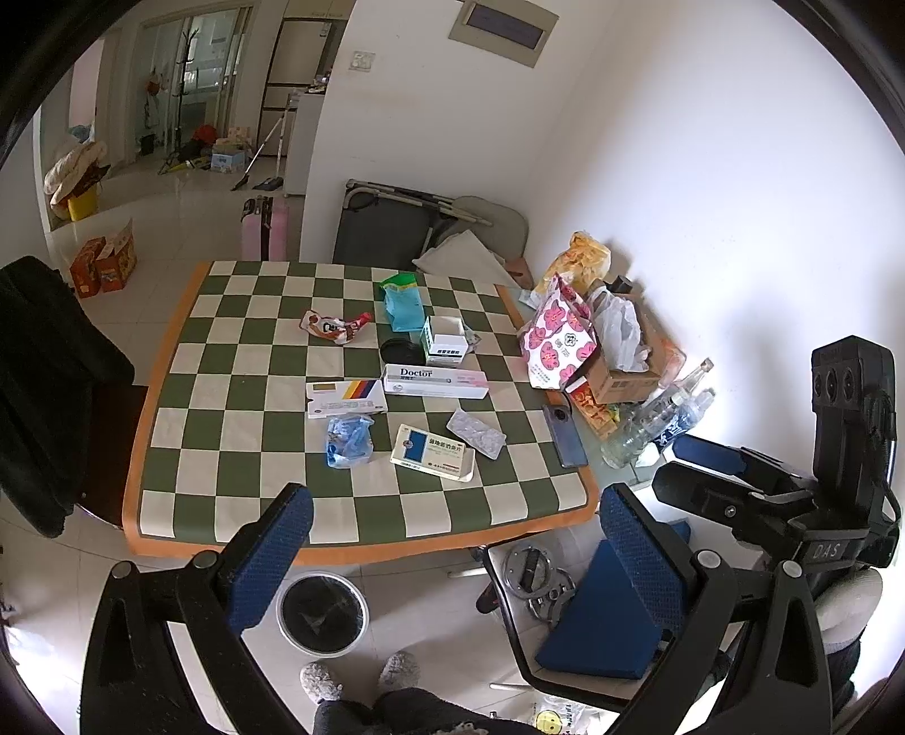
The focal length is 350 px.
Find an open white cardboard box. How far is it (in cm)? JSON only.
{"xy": [446, 338], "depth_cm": 69.2}
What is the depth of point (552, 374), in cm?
74.6
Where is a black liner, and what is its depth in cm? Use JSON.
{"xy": [322, 613], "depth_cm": 81.0}
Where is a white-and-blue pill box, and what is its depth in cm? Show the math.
Position in the image: (434, 452)
Edge pixels: (395, 443), (474, 464)
Apparent size = sqrt((474 - 395)^2 + (464 - 443)^2) = 82 px
Physical size: about 14.5 cm
Depth = focal length * physical size / apparent size = 350 * 14.5 / 82 = 61.9 cm
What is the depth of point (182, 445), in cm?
42.6
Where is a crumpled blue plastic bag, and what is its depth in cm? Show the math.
Position in the image: (348, 441)
Edge pixels: (325, 443), (372, 442)
Apparent size = sqrt((372 - 325)^2 + (443 - 442)^2) = 47 px
Physical size: about 7.6 cm
Depth = focal length * physical size / apparent size = 350 * 7.6 / 47 = 56.6 cm
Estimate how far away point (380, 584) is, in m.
1.02
